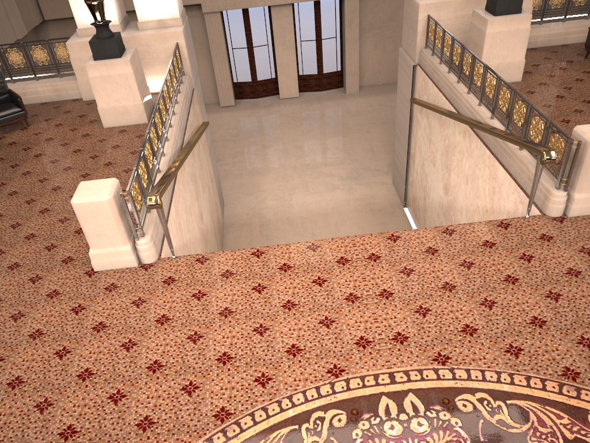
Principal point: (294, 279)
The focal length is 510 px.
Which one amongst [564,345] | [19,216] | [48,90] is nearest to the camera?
[564,345]

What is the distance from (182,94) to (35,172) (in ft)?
8.42

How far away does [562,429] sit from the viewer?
11.2 feet

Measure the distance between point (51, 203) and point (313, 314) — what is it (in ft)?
12.8

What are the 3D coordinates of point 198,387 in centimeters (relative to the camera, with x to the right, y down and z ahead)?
(-75, 83, 393)

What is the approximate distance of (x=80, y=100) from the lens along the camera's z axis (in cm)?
900

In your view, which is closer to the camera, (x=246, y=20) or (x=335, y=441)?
(x=335, y=441)

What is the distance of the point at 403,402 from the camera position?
12.1 feet

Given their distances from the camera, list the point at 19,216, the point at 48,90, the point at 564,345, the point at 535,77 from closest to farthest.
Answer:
the point at 564,345
the point at 19,216
the point at 535,77
the point at 48,90

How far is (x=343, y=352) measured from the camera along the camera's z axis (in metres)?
4.07

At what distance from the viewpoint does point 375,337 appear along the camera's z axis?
4.17 meters

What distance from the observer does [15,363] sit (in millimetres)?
4275

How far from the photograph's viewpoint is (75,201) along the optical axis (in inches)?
184

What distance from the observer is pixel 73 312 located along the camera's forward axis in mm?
4714

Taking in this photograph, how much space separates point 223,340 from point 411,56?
728cm

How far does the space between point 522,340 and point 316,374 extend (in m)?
1.66

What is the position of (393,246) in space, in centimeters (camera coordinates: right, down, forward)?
(98, -33, 507)

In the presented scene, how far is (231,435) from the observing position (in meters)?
3.59

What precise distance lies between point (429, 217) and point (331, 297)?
539 centimetres

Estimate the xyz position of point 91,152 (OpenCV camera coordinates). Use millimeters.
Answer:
(-2939, -1834, 7324)

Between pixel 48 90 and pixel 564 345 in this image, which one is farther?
pixel 48 90

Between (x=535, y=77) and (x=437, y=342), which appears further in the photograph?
(x=535, y=77)

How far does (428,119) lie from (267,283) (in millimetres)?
5461
